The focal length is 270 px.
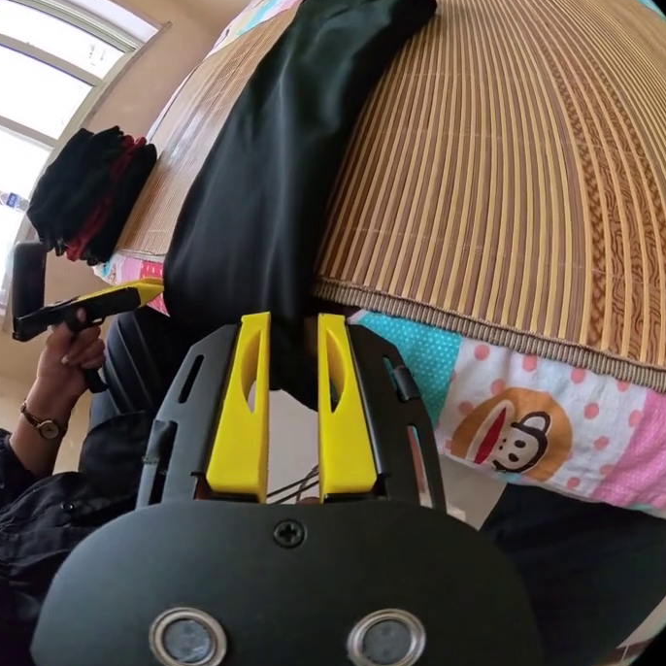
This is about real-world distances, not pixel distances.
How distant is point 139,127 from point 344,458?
168.8 cm

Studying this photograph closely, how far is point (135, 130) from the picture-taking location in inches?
35.65

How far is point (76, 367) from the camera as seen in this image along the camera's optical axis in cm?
22.5

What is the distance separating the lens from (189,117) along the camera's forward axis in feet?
1.53

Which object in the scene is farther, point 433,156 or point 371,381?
point 433,156

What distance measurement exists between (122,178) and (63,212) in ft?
0.55

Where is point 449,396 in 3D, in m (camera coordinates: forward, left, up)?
(0.142, -0.064, -0.034)

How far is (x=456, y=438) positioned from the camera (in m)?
0.15

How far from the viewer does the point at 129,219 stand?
49.2 centimetres

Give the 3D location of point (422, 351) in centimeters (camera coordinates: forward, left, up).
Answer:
(14.8, -5.0, -1.0)

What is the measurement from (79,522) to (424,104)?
48.1 centimetres

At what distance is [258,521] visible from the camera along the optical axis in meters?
0.04

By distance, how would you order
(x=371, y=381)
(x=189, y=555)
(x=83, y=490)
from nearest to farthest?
(x=189, y=555) → (x=371, y=381) → (x=83, y=490)

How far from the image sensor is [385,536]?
0.05 meters

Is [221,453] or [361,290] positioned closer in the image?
[221,453]

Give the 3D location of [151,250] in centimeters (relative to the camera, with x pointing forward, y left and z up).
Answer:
(35.1, 28.0, 12.9)

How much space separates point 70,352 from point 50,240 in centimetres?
45.3

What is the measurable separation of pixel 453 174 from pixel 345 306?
0.11 metres

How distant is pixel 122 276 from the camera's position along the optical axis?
42.0 cm

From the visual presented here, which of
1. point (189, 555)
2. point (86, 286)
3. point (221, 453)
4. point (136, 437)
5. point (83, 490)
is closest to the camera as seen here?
point (189, 555)

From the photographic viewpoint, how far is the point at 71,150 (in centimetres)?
32.7

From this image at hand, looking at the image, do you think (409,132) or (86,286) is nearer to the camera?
(409,132)
